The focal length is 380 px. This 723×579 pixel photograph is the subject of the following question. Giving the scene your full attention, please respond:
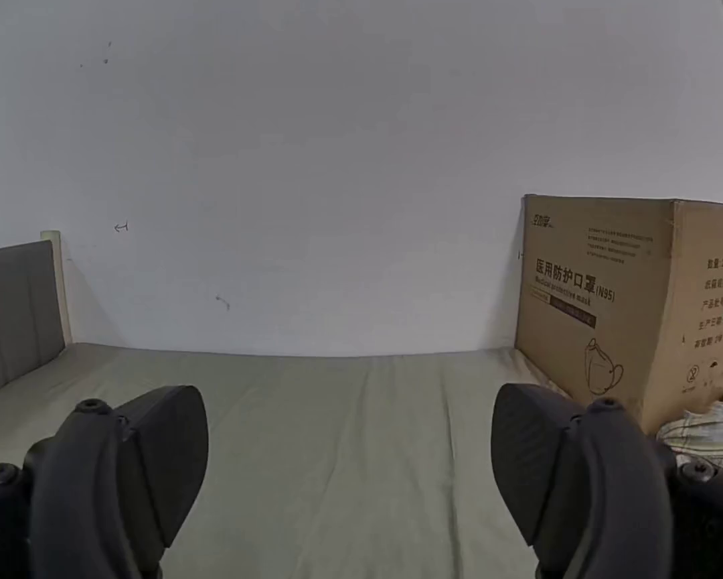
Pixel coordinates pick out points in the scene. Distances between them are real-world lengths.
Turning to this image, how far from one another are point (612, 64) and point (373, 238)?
1.081 meters

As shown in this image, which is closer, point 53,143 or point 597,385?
point 597,385

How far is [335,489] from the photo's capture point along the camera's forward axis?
23.11 inches

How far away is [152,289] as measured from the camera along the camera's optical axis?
1.061m

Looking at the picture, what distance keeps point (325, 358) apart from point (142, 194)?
0.739m

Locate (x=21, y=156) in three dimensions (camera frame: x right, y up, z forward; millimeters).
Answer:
(-1171, 403, 899)

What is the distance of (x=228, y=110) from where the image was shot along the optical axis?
0.958 m

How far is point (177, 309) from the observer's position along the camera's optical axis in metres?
1.083

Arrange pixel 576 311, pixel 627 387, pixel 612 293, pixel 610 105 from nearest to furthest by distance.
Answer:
pixel 627 387, pixel 612 293, pixel 576 311, pixel 610 105

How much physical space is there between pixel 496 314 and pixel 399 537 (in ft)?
2.756

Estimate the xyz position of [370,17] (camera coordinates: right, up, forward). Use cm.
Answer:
(3.3, 79.3, 92.4)

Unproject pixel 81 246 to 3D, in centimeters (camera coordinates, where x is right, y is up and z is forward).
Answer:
(-90.0, 10.4, 100.4)

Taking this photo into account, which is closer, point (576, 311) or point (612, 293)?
point (612, 293)

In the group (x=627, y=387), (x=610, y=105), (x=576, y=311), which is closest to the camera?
(x=627, y=387)

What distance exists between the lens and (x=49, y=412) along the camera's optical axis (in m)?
0.656

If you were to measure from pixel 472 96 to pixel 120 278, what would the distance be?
48.47 inches

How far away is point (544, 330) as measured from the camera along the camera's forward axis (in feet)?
3.328

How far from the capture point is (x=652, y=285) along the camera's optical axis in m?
0.594

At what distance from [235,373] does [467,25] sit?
123.9 cm

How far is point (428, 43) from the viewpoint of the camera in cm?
95.7

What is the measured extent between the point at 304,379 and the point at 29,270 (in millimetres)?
873

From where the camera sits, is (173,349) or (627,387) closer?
(627,387)

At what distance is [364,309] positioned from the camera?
3.722 feet
